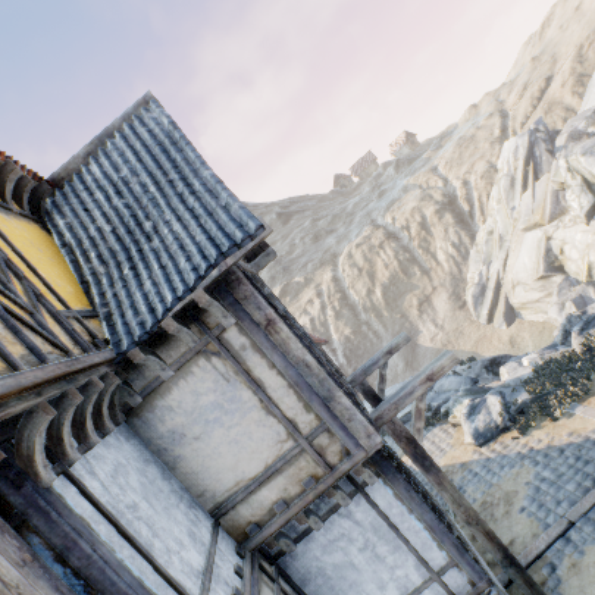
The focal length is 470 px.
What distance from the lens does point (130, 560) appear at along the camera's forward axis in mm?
3822

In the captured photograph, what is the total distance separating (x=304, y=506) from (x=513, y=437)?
7076mm

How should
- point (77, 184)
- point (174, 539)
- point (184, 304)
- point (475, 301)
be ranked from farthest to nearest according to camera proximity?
point (475, 301) > point (77, 184) > point (184, 304) > point (174, 539)

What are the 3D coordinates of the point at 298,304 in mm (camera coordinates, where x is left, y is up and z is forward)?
(-263, -1223, 66230)

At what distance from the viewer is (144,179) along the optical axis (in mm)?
6984

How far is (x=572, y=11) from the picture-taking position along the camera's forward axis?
64748mm

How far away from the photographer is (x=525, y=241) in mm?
37964

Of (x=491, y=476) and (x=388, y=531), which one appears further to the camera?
(x=491, y=476)

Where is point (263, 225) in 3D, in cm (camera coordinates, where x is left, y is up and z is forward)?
(38, 80, 542)

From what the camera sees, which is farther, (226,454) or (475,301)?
(475,301)

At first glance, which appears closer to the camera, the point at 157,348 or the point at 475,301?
the point at 157,348

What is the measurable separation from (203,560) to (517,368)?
11.1 metres

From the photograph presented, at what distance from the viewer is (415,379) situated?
6.66m

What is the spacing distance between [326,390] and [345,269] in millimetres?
57348

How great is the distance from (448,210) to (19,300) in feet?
183

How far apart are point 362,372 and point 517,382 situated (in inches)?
234

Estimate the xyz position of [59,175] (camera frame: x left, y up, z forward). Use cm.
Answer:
(378, 191, 775)

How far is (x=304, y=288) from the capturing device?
6913 cm

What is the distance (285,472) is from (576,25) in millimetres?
71726

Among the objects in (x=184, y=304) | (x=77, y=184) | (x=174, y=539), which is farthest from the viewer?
(x=77, y=184)

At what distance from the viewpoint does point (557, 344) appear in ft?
43.3

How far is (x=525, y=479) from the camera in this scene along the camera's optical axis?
952cm

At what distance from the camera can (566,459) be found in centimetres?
920
